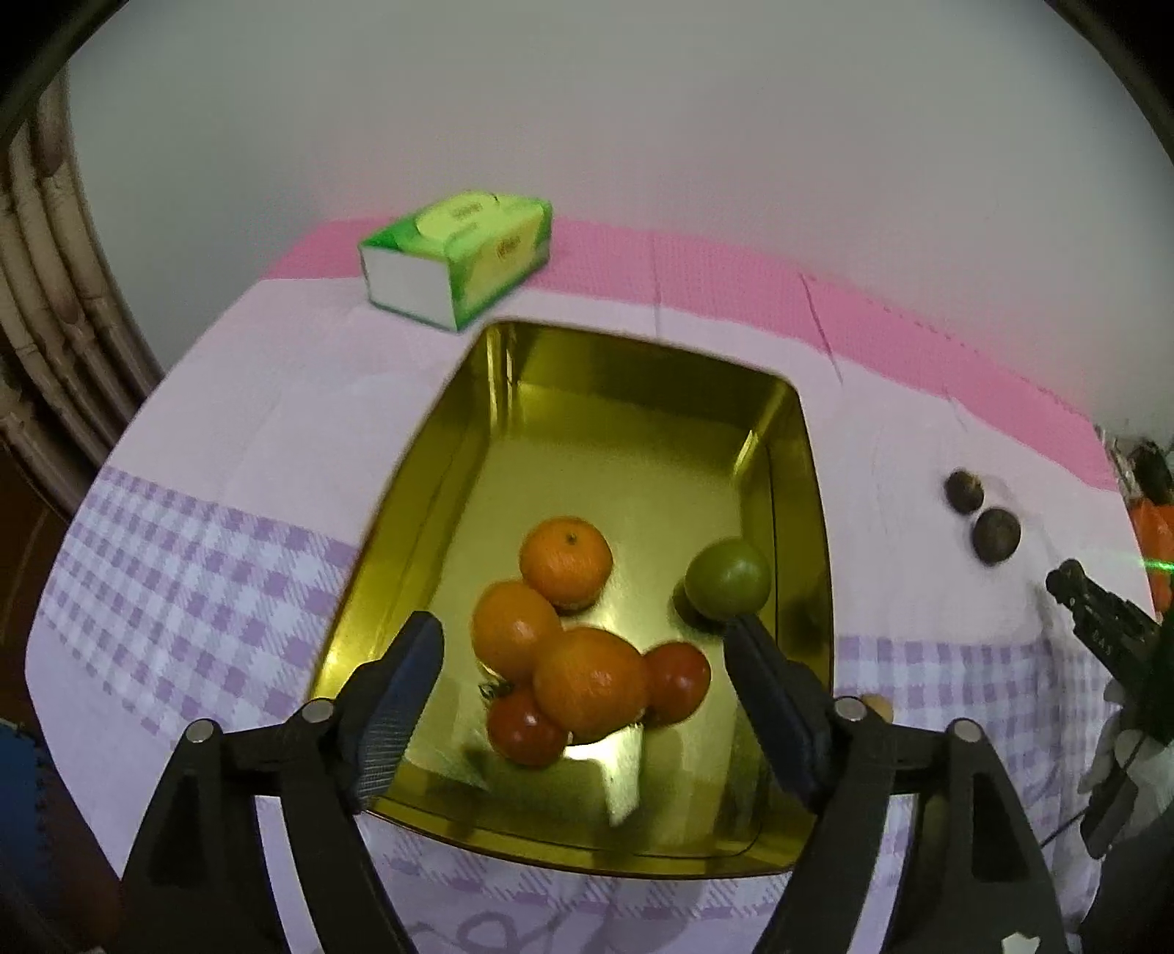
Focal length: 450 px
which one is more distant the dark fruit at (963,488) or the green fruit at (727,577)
The dark fruit.

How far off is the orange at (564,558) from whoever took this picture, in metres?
Roughly 0.177 m.

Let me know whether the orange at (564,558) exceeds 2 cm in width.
Yep.

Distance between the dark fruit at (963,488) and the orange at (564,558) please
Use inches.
Roughly 11.5 in.

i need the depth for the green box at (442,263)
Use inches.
Roughly 10.1 in.

